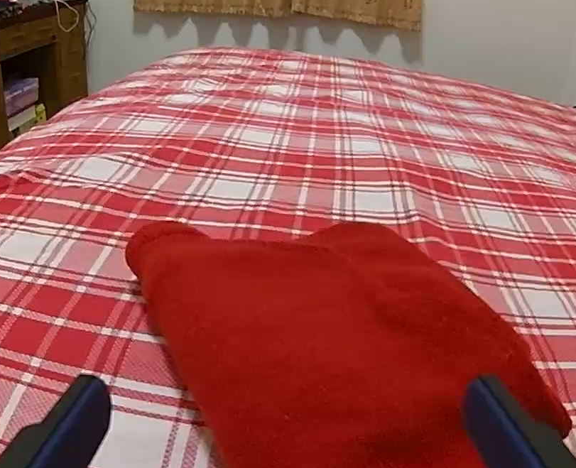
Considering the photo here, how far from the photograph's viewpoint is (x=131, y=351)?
26.9cm

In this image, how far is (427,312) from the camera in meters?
0.253

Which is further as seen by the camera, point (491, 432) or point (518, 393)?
point (518, 393)

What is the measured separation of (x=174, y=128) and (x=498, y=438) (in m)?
0.619

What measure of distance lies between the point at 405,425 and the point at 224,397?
0.094 meters

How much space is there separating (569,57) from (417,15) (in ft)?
3.177

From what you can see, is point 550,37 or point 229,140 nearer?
point 229,140

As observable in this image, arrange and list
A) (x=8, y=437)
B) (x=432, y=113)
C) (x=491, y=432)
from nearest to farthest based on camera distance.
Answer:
(x=491, y=432), (x=8, y=437), (x=432, y=113)

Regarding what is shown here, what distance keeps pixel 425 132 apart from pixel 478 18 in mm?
1737

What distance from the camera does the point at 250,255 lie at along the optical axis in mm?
303

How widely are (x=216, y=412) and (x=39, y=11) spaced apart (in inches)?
84.89

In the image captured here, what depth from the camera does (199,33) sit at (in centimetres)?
215.5

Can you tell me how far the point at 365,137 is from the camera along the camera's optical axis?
679 millimetres

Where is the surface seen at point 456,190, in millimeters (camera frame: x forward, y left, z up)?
(550, -226, 60)

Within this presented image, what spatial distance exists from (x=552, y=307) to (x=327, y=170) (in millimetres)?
325

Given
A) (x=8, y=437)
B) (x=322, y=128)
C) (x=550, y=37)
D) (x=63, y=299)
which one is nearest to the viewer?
(x=8, y=437)

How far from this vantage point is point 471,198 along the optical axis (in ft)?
1.753

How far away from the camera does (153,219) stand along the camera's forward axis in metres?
0.422

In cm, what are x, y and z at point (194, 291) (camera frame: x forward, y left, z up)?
(26.8, 5.9, -3.6)

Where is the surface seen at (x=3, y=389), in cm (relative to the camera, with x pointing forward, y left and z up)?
(22.0, 18.2, -9.7)

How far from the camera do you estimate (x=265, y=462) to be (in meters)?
0.182

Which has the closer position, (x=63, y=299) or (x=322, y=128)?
(x=63, y=299)

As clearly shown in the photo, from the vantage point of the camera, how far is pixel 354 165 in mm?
578
